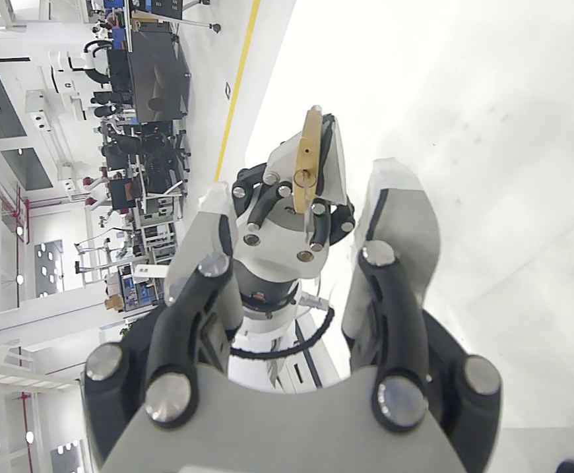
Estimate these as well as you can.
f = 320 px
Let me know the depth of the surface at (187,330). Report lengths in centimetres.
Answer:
around 7.7 centimetres
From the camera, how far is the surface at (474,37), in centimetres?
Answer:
around 24.7 centimetres
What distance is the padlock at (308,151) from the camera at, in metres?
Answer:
around 0.157 metres
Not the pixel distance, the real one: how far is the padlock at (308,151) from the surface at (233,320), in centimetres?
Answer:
around 9.3 centimetres
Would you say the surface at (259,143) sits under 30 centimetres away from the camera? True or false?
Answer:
false
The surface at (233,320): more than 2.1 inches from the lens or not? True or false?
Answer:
true
